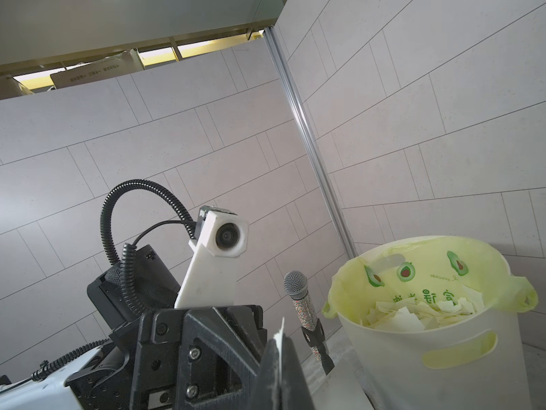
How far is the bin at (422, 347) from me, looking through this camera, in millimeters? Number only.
269

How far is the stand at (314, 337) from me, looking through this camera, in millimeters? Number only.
478

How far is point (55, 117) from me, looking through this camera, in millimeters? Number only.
582

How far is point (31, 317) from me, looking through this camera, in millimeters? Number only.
540

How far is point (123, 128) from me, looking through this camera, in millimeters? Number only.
636

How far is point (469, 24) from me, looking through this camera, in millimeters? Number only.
382

